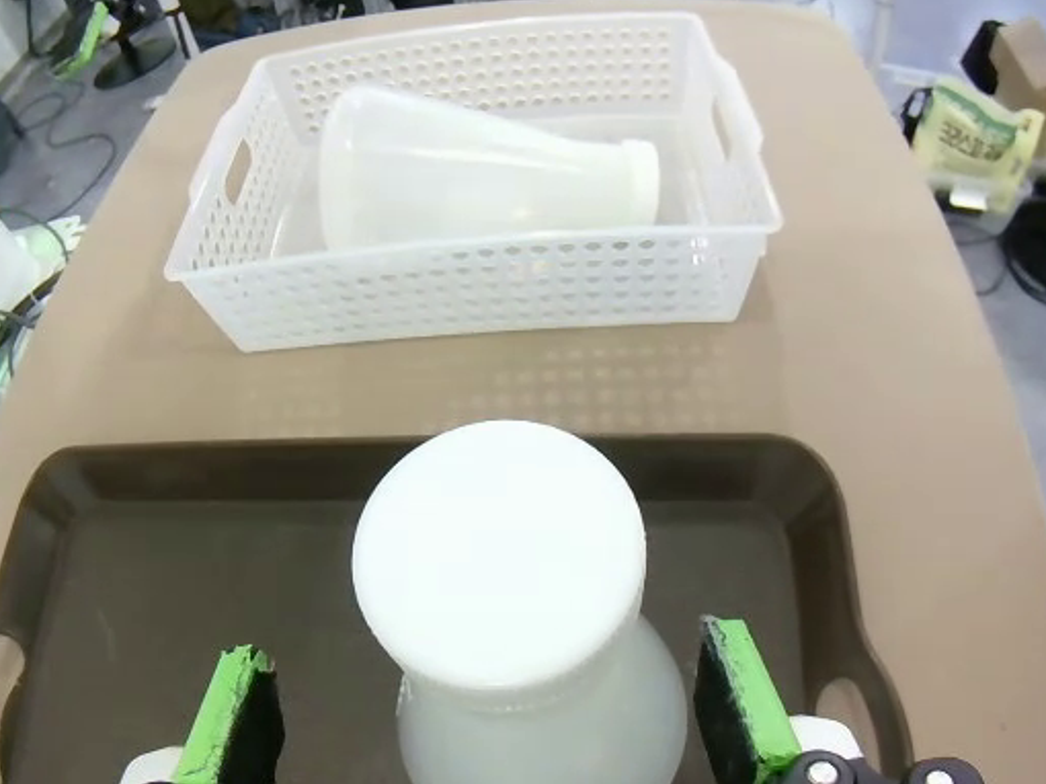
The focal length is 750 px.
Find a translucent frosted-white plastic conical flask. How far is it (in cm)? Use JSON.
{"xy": [499, 565], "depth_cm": 12.2}
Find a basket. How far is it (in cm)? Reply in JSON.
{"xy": [634, 74], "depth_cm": 41.6}
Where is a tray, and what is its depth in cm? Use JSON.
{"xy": [152, 557], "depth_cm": 33.6}
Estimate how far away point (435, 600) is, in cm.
12.1
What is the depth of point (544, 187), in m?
0.351
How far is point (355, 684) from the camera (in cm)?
29.3
